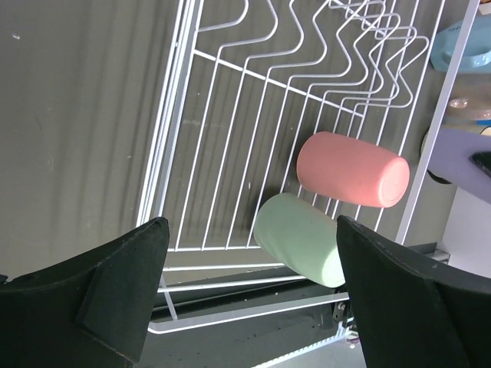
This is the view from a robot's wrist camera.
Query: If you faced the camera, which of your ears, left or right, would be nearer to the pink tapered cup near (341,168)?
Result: left
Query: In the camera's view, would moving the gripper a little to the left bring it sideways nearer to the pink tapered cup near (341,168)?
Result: no
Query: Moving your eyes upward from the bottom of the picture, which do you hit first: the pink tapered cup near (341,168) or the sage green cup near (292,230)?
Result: the sage green cup
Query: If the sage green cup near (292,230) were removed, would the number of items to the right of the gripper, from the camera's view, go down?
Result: yes
